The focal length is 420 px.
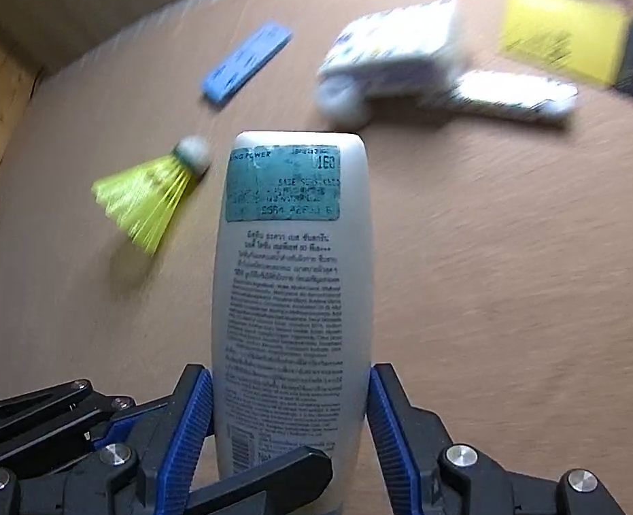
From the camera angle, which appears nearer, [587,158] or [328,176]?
[328,176]

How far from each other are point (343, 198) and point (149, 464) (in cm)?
7.6

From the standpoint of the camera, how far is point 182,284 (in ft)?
0.85

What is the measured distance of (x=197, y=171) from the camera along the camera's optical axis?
27.3cm

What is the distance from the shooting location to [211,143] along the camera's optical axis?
0.954 ft

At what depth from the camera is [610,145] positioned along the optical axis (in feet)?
0.53

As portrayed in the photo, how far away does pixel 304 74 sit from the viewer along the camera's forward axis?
0.27 metres

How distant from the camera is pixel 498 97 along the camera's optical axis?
0.610ft

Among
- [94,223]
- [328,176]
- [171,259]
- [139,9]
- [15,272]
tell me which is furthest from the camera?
[139,9]

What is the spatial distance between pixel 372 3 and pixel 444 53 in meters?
0.12

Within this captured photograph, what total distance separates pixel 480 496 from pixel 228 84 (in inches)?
12.03

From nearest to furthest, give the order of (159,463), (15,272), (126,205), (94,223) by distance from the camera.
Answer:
(159,463) < (126,205) < (94,223) < (15,272)

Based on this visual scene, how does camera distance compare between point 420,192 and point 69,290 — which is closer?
point 420,192

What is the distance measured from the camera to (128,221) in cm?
24.2

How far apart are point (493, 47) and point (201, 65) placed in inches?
9.81

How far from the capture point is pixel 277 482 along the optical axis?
0.09 meters

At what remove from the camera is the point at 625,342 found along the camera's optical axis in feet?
0.45

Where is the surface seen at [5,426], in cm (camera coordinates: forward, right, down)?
(10.6, -10.6, 5.8)

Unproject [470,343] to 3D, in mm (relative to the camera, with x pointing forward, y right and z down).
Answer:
(169, 66, 36)

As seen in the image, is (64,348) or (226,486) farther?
(64,348)

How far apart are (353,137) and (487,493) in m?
0.09

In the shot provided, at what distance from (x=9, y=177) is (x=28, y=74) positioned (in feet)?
0.82

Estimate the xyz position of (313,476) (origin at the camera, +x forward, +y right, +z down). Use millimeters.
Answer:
(101, 0, 58)
